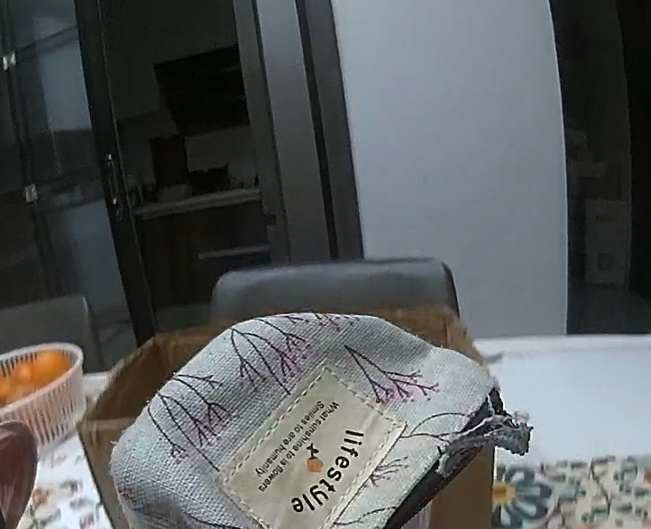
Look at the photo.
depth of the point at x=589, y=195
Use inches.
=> roughly 129.9 in
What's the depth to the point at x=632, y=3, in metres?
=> roughly 2.725 m
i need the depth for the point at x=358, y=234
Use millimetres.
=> roughly 1523 mm
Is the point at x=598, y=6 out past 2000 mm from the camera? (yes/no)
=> yes
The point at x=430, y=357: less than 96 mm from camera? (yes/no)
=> no
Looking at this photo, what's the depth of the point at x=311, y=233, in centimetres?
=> roughly 168.6 cm
